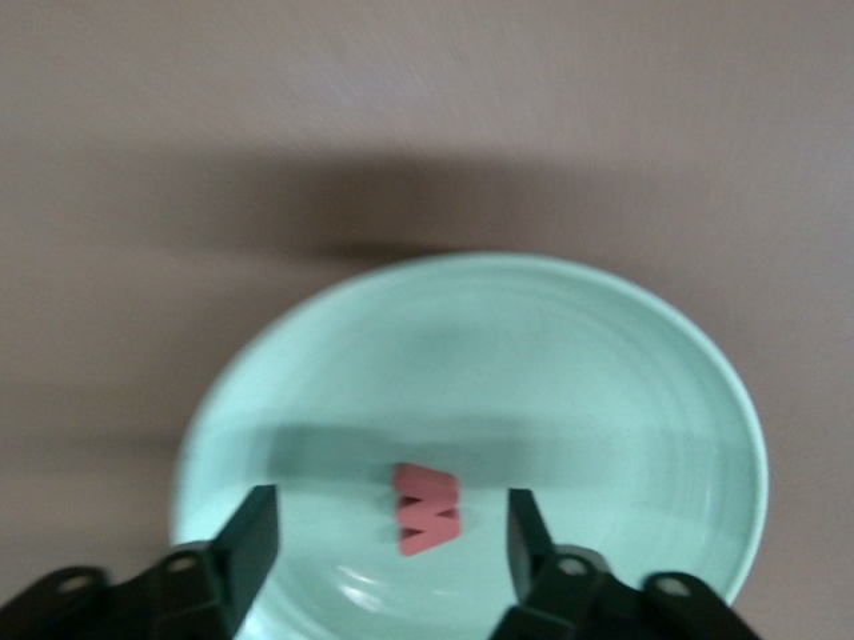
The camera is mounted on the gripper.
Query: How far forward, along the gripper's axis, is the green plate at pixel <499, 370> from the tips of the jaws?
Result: approx. 1.8 centimeters
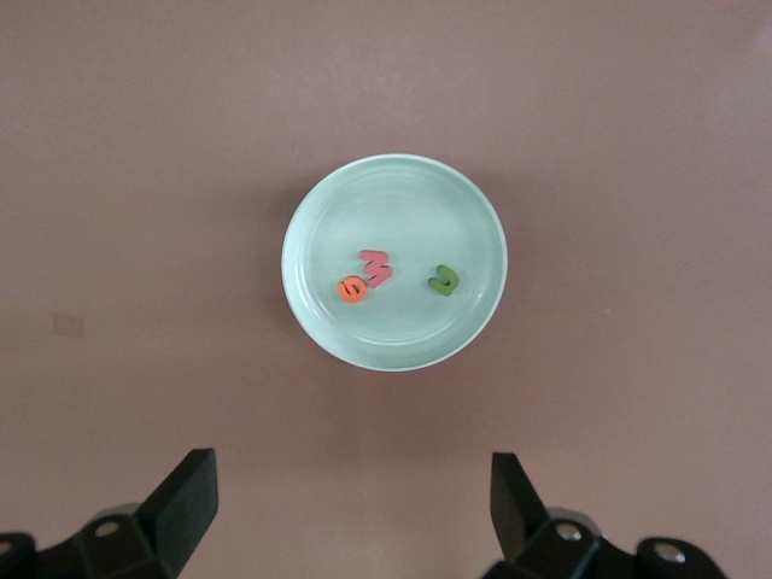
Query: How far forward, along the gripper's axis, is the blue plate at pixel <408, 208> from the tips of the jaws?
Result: approx. 26.8 centimeters
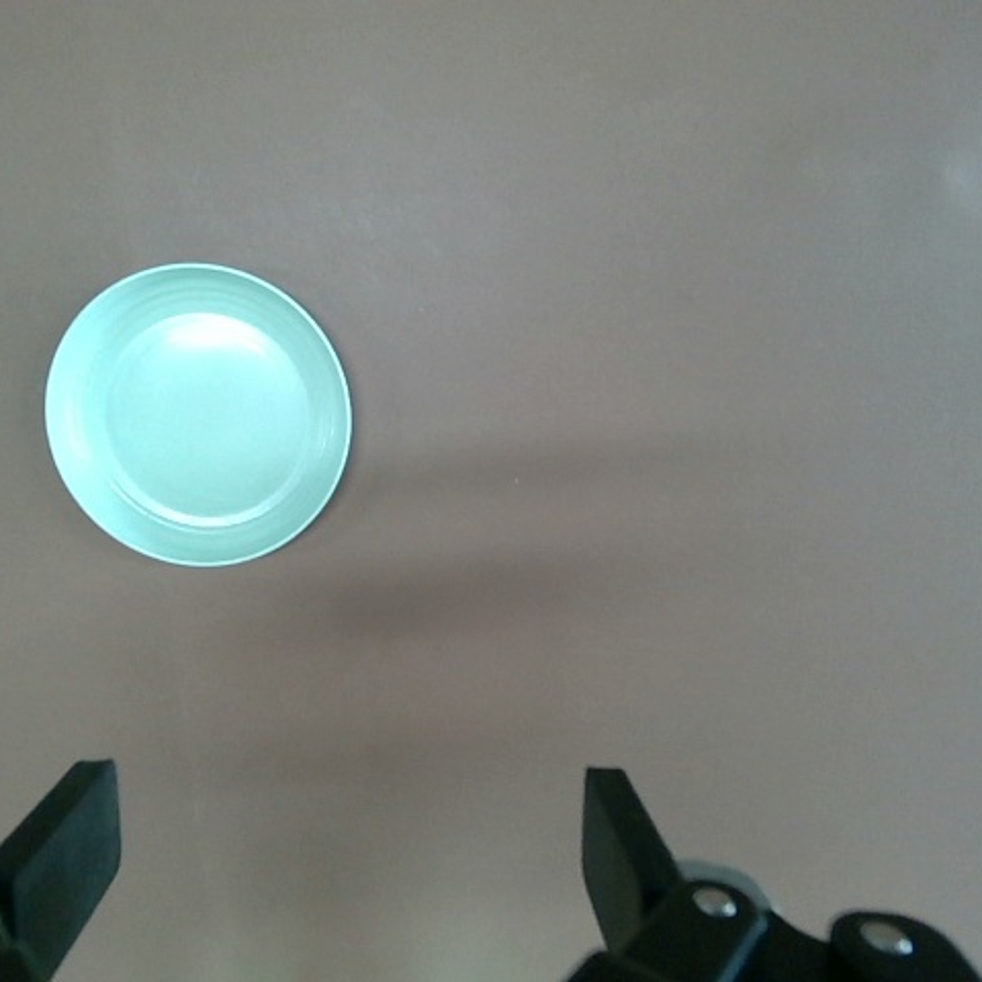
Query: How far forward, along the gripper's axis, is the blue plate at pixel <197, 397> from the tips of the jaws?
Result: approx. 38.4 centimeters
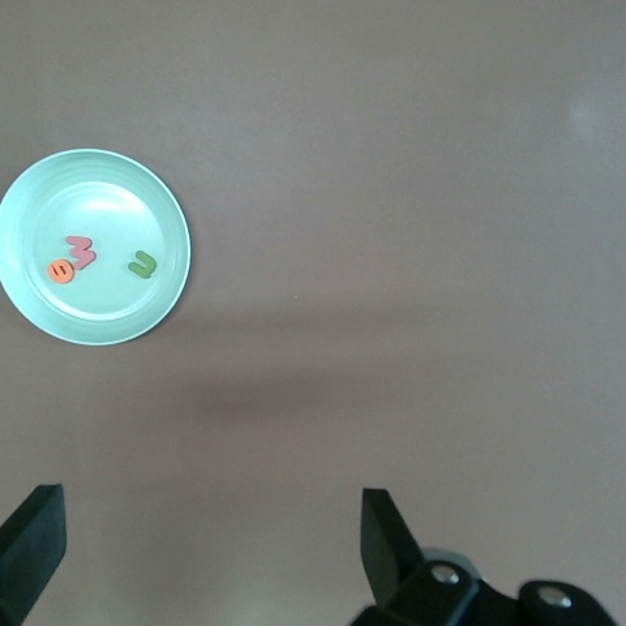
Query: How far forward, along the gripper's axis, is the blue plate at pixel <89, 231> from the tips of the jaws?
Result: approx. 38.0 centimeters
